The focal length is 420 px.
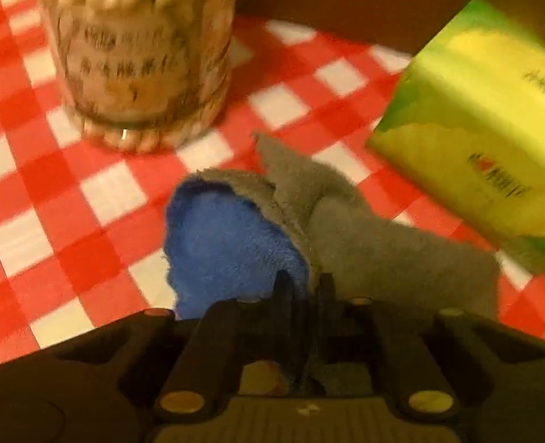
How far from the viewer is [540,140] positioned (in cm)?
15.9

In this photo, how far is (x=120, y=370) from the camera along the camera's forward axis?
7.2cm

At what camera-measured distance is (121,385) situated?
6.9cm

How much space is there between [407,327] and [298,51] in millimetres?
228

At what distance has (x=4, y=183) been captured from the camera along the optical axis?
0.191 metres

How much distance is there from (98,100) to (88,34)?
1.55 inches

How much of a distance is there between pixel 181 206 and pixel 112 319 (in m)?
0.060

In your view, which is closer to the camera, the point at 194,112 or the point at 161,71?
the point at 161,71

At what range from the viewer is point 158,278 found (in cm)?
18.8

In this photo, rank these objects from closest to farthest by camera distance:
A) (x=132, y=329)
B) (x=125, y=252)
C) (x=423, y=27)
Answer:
(x=132, y=329) → (x=125, y=252) → (x=423, y=27)

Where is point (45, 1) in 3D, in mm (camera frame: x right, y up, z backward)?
(-94, 85, -136)

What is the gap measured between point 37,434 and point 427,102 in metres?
0.193

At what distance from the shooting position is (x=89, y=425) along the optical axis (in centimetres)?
5.6

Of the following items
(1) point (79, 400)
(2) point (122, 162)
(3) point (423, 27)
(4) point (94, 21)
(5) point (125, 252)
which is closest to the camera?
(1) point (79, 400)

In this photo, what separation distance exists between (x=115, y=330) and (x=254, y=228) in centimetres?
7.0

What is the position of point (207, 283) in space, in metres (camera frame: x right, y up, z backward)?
(-0.024, -0.023, -0.155)

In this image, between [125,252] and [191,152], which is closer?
[125,252]

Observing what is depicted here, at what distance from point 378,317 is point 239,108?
17.3 cm

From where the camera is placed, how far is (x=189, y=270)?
0.161 metres

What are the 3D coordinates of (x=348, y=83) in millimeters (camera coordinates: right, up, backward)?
(49, 91, -264)

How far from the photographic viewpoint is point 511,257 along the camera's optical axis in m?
0.217

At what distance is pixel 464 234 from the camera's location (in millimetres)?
222
